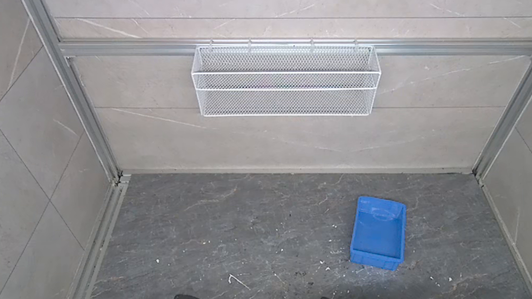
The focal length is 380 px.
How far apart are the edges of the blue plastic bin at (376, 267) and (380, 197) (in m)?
0.218
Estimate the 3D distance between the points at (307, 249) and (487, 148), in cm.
66.0
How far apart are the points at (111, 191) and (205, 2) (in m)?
0.682
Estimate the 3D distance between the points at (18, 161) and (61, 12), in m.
0.360
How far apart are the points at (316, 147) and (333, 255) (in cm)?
35.9
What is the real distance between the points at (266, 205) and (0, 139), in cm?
65.8
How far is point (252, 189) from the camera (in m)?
1.197
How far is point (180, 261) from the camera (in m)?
1.030
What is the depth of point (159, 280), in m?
0.990
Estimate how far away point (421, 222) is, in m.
1.112
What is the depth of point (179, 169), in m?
1.274
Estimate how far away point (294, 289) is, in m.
0.973
